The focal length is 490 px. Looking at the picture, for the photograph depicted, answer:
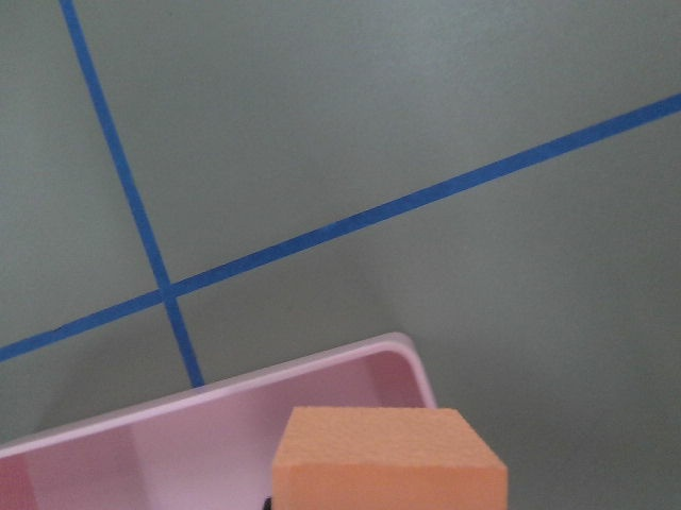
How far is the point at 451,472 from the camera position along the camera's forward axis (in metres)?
0.107

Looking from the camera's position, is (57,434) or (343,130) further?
(343,130)

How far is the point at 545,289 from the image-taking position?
0.988ft

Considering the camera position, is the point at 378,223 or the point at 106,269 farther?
the point at 106,269

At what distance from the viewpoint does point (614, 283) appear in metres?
0.294

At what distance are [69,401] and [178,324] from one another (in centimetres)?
10.5

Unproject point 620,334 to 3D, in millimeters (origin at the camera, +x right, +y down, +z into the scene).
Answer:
(167, 49, 293)

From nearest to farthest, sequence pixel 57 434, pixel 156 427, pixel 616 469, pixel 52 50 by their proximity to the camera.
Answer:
pixel 57 434 < pixel 616 469 < pixel 156 427 < pixel 52 50

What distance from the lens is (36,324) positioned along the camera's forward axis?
36.7cm

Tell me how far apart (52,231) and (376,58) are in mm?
266

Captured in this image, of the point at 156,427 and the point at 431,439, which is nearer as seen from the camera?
the point at 431,439

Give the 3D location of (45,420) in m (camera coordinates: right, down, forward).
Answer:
(-0.221, 0.125, 0.365)

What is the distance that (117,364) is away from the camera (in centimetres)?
35.4

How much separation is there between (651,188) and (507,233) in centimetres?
8.6

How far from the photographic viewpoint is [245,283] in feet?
1.105

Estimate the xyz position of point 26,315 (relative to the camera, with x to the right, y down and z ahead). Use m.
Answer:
(-0.237, 0.047, 0.369)

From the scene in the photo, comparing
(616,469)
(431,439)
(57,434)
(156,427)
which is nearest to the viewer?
(431,439)

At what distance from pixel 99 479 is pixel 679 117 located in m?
0.449

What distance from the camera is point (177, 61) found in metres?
0.347

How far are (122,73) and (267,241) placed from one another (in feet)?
0.539

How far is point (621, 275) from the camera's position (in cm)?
29.3

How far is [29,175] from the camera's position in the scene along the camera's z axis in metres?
0.369

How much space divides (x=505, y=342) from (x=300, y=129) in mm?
192
